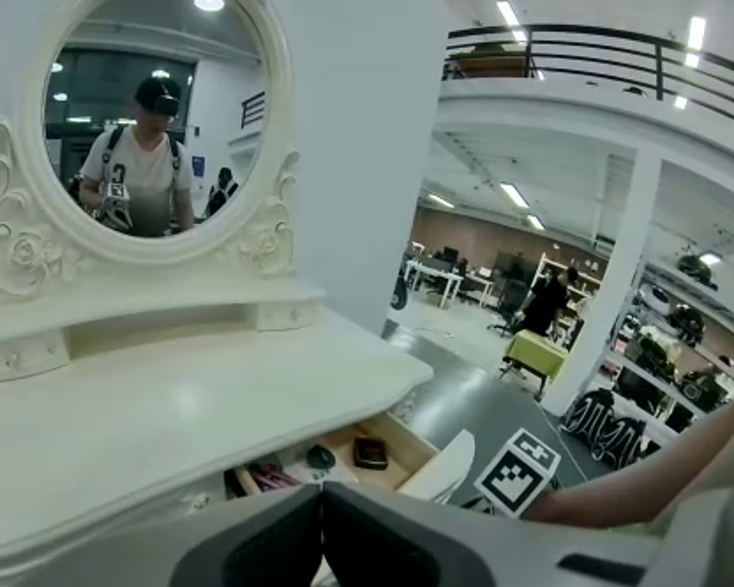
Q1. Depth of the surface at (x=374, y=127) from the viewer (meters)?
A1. Approx. 0.814 meters.

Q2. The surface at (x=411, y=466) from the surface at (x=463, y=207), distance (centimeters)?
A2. Approx. 597.6 centimeters.

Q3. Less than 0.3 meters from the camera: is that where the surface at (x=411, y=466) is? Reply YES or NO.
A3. NO.

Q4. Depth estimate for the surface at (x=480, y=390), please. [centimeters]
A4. Approx. 235.0 centimeters.

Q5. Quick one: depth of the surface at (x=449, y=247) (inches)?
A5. Approx. 227.9 inches.

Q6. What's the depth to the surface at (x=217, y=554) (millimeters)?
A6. Approx. 39 millimeters.

